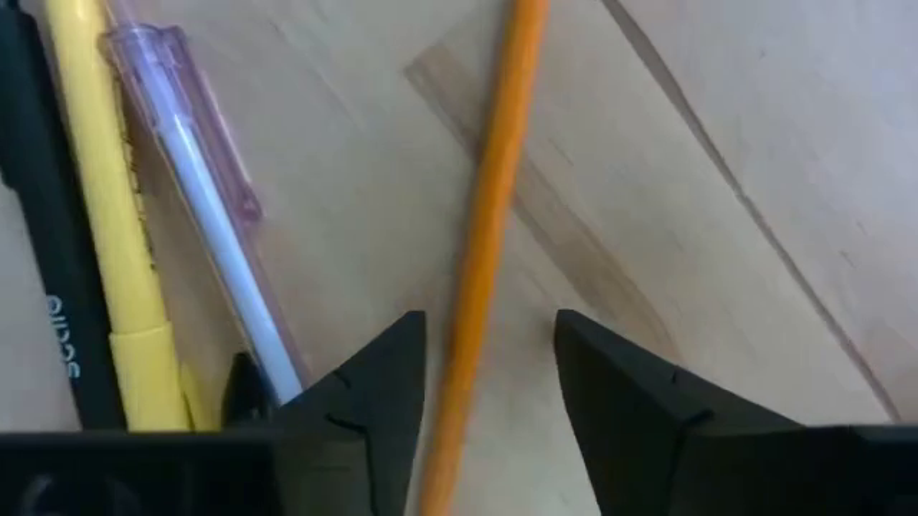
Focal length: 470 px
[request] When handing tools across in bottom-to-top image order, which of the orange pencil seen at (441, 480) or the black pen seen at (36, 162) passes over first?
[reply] the orange pencil
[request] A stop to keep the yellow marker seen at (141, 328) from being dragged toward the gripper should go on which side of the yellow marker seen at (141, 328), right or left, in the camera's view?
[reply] right
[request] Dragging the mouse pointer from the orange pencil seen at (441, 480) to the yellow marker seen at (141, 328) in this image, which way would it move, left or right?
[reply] left
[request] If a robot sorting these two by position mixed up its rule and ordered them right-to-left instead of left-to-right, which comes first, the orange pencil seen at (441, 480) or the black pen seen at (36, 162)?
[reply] the orange pencil
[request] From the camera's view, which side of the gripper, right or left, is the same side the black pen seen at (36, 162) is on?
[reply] left
